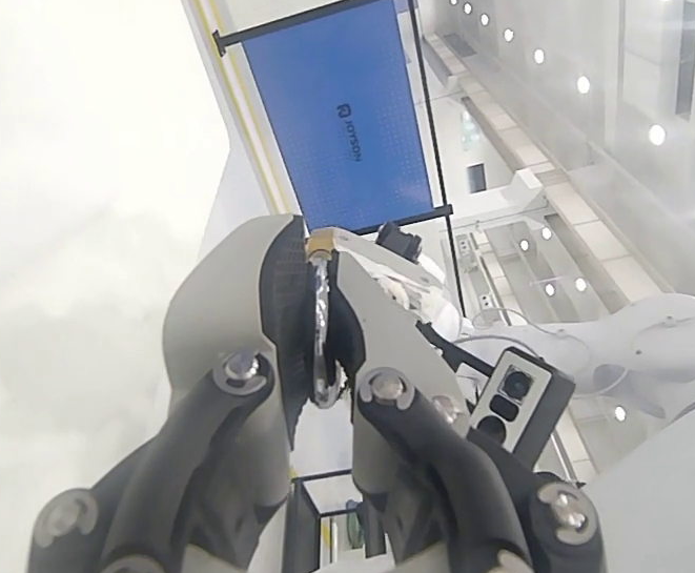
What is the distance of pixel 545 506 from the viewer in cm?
7.7

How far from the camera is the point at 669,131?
4981mm

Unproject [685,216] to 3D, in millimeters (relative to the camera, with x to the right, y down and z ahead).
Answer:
(3423, -710, 5058)

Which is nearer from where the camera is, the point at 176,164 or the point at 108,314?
the point at 108,314

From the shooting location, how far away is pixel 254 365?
0.305 ft

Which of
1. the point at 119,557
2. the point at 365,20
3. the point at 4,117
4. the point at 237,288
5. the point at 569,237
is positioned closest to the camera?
the point at 119,557

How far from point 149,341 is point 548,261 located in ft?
23.195

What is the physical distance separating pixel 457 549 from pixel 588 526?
0.022 m

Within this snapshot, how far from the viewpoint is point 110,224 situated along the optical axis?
0.360 m

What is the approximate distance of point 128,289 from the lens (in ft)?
1.224

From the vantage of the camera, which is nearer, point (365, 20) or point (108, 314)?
point (108, 314)

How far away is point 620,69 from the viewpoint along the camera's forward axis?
17.672ft

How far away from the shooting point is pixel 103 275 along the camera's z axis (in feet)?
1.121

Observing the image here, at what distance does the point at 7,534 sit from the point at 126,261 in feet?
0.663

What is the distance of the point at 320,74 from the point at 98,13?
9.398 ft

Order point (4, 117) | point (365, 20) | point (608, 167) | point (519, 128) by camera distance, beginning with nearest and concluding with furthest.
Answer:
point (4, 117) < point (365, 20) < point (608, 167) < point (519, 128)

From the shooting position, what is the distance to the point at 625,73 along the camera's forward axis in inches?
210.42

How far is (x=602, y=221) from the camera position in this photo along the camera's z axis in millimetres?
6382

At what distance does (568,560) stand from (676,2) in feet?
19.127

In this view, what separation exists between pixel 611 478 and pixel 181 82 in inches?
24.20

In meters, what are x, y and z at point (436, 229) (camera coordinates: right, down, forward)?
(0.655, -0.417, 3.700)

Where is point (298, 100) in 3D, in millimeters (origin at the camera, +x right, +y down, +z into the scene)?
(-312, -1179, 3137)

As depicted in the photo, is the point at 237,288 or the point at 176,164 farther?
the point at 176,164
